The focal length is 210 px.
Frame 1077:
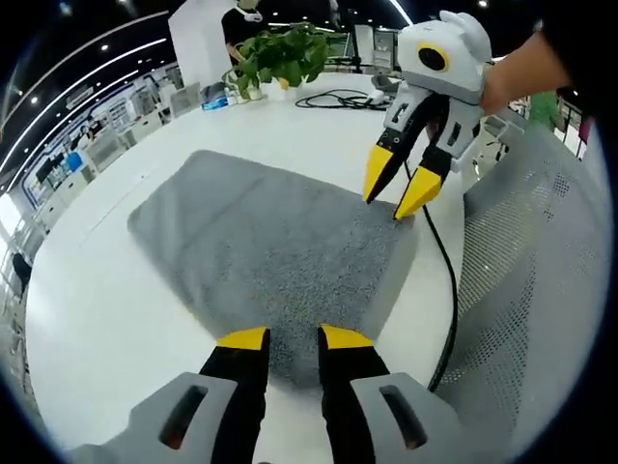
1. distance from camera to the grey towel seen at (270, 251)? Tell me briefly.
About 19.1 cm.
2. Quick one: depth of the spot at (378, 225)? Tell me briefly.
Estimated at 19.9 cm.
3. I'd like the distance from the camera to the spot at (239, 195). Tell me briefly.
Approximately 25.3 cm.
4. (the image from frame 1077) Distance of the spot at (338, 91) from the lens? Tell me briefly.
Roughly 65.5 cm from the viewpoint.
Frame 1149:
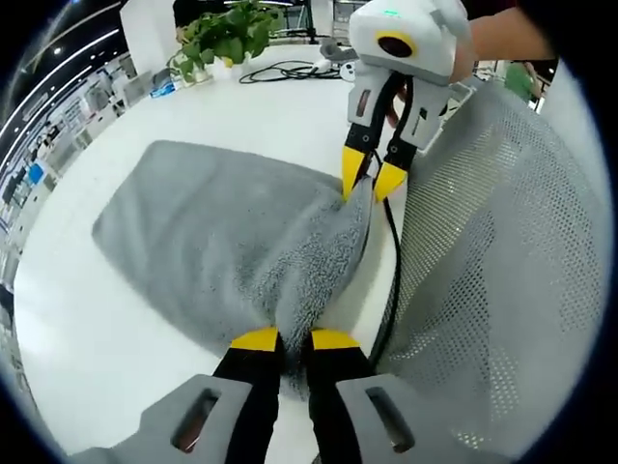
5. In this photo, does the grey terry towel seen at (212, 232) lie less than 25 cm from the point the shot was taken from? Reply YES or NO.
YES
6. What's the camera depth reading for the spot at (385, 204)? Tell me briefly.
The spot at (385, 204) sits about 19.6 cm away.
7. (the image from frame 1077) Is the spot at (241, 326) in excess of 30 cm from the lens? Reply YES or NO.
NO
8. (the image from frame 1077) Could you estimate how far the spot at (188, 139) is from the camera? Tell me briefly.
Approximately 47.1 cm.
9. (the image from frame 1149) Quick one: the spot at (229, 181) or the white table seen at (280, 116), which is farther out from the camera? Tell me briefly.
The white table seen at (280, 116) lies farther out.
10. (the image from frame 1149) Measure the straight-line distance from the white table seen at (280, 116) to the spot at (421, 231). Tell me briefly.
approx 28.0 cm
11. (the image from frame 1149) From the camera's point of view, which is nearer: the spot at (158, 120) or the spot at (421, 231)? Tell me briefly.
The nearer one is the spot at (421, 231).
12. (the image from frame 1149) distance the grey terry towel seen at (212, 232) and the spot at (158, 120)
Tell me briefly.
About 48.4 cm, straight-line.
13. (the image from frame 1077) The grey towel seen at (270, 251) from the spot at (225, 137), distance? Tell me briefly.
36.3 cm
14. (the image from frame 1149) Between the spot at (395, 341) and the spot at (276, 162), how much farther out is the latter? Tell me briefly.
8.4 cm.
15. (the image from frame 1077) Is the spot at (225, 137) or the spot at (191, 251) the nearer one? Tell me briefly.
That's the spot at (191, 251).
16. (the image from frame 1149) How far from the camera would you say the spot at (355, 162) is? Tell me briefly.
16.4 cm from the camera.
